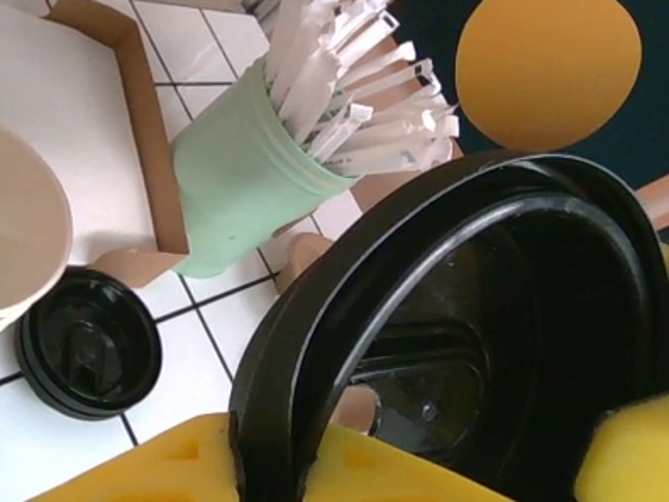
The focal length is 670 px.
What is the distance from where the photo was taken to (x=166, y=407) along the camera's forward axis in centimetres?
44.5

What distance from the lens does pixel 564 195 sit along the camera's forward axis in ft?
0.350

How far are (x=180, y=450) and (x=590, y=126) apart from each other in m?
0.676

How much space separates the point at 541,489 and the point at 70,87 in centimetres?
42.9

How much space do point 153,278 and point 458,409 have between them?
1.161 feet

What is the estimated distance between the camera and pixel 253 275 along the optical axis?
57.0cm

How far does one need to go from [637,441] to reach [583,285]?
3.5 cm

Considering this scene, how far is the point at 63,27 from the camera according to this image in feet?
1.576

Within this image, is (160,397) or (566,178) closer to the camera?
(566,178)

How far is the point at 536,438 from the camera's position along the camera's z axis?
140 mm

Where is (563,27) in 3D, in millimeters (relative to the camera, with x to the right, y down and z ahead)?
(225, -221, 676)

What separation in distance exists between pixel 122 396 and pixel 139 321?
2.11 inches

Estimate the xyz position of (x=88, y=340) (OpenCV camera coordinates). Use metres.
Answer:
(-0.151, 0.055, 0.402)

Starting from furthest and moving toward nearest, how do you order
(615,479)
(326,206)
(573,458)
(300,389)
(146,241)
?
(326,206)
(146,241)
(573,458)
(615,479)
(300,389)

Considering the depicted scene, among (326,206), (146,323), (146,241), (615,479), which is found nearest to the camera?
(615,479)

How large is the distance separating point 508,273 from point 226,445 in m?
0.067

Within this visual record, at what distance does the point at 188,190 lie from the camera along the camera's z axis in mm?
460

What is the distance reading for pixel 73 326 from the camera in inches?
15.60

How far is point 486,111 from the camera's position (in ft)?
2.391

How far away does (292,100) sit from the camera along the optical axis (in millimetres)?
404

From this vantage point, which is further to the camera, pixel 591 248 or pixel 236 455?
pixel 591 248

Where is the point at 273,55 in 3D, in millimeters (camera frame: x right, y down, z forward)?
(-39, -124, 417)
